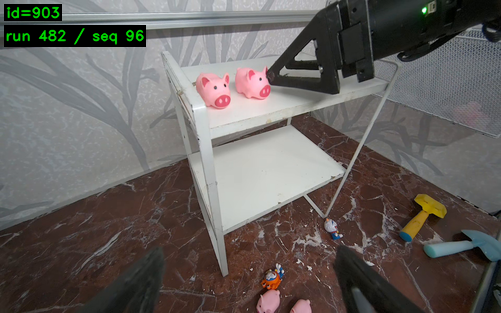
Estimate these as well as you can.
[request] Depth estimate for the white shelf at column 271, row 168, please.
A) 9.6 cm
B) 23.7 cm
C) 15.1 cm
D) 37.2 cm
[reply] D
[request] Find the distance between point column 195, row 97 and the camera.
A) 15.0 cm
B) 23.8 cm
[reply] A
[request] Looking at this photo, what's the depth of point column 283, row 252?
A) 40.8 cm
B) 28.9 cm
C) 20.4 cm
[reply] A
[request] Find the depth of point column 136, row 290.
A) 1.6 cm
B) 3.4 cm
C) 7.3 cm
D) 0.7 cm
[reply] C
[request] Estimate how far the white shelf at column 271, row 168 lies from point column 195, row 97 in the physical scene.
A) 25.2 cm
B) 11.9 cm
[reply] A
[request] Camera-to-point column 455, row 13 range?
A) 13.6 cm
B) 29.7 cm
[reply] A
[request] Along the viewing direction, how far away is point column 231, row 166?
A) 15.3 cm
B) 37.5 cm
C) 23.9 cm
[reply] B
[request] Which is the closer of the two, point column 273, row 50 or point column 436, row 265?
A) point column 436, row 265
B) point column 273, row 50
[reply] A
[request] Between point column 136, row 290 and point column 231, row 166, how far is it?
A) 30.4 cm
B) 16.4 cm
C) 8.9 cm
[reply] A
